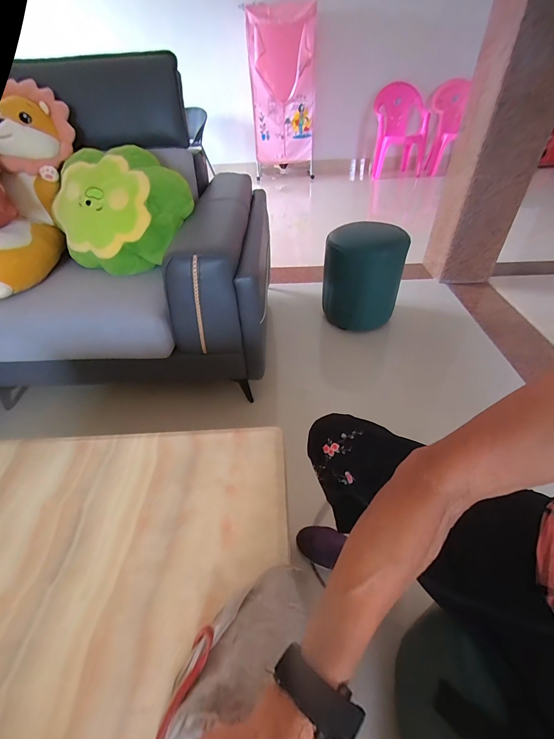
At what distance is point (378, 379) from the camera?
6.906ft

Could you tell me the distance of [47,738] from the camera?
0.968 feet

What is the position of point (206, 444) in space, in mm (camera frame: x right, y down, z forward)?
(-117, 127, 532)

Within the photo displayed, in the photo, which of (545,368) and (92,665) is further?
(545,368)

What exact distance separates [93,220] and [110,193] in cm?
11.0

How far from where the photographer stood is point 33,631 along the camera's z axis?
1.161 feet

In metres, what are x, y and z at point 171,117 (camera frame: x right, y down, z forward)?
(-0.416, -0.991, 1.289)

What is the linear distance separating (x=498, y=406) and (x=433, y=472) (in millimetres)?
71

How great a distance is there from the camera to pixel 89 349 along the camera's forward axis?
3.286ft

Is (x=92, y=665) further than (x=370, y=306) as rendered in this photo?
No

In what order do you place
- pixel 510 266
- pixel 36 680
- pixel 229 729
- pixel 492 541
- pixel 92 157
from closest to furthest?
pixel 229 729, pixel 36 680, pixel 492 541, pixel 92 157, pixel 510 266

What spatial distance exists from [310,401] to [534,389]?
1834 mm

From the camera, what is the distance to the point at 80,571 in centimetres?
39.8

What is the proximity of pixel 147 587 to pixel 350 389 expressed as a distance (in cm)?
185.3

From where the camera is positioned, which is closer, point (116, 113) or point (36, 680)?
point (36, 680)

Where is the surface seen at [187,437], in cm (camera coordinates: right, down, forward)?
(-15.4, 11.7, 54.8)

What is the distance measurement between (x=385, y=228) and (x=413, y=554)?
1.421 metres

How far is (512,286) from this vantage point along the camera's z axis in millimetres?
2080

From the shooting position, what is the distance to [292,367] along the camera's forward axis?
200.0cm

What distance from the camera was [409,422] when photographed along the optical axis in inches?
88.60

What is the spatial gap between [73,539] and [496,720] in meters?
0.525

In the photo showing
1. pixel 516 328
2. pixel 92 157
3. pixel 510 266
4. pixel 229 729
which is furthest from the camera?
pixel 510 266

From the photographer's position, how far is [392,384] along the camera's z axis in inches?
83.93
